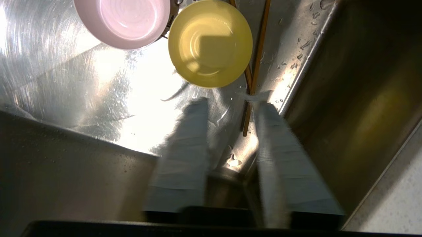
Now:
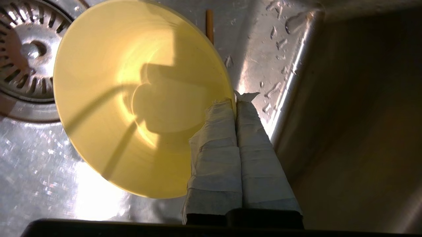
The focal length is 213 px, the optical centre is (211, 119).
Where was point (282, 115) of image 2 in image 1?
[309, 62]
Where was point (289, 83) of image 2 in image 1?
[317, 41]
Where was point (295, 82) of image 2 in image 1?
[321, 41]
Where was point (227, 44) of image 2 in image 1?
[282, 10]
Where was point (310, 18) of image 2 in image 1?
[337, 0]
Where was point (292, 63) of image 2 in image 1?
[321, 28]
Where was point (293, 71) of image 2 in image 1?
[321, 33]
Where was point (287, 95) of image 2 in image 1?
[314, 49]
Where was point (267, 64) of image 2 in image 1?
[305, 26]
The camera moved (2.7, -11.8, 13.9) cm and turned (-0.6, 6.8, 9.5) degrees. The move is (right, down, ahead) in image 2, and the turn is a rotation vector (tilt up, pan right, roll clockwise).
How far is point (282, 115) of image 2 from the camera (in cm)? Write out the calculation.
In image 1: (309, 62)
Lens distortion: small
Corrected for the turn = (309, 62) rotated by (0.6, -6.8, -9.5) degrees = (270, 49)
Parallax in y = 49 - 115 = -66 px
Pixels from centre = 49 - 119 = -70 px
Depth = (focal length * move down - pixels from centre * move ahead) / parallax = (213 * (-11.8) - (-70) * 13.9) / (-66) = (-2513.4 - (-973)) / (-66) = -1540.4 / (-66) = 23.3 cm
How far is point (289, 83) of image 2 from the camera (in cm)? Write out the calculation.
In image 1: (317, 41)
Lens distortion: small
Corrected for the turn = (317, 41) rotated by (0.6, -6.8, -9.5) degrees = (274, 28)
Parallax in y = 28 - 83 = -55 px
Pixels from centre = 28 - 119 = -91 px
Depth = (focal length * move down - pixels from centre * move ahead) / parallax = (213 * (-11.8) - (-91) * 13.9) / (-55) = (-2513.4 - (-1264.9)) / (-55) = -1248.5 / (-55) = 22.7 cm
